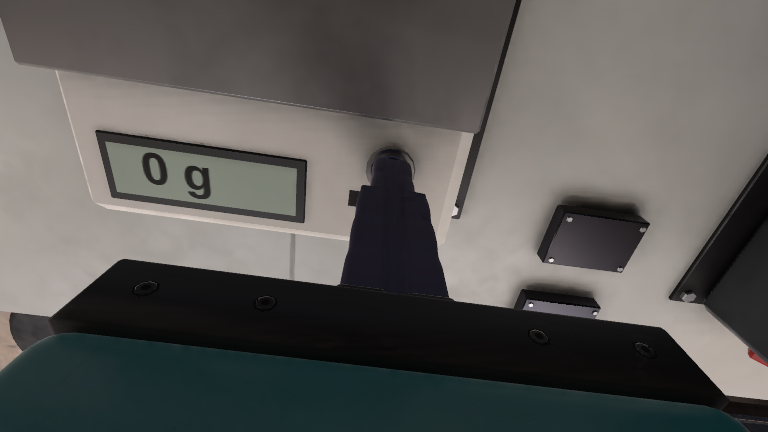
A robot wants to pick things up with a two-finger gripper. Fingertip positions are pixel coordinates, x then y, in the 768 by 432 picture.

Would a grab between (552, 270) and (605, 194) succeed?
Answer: Yes

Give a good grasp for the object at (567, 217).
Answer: [[571, 269], [606, 199]]

